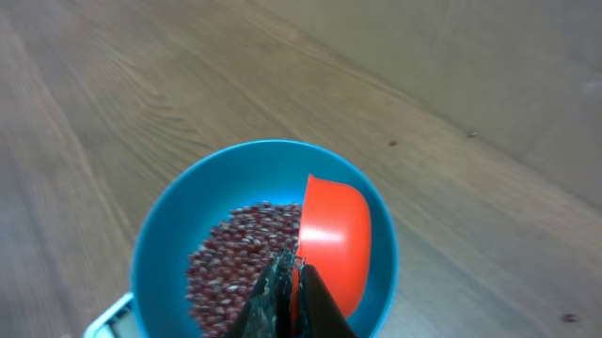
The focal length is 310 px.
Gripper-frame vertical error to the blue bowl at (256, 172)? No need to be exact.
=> The gripper should go 4 cm down.
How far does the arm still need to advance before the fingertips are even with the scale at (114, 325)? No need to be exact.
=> 10 cm ahead.
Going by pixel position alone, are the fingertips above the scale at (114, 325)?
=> Yes.
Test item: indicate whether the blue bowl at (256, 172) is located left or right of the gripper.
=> I'd say left.
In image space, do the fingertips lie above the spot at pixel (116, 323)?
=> Yes.
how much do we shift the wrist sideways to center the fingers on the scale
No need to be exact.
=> Maybe 15 cm to the left.
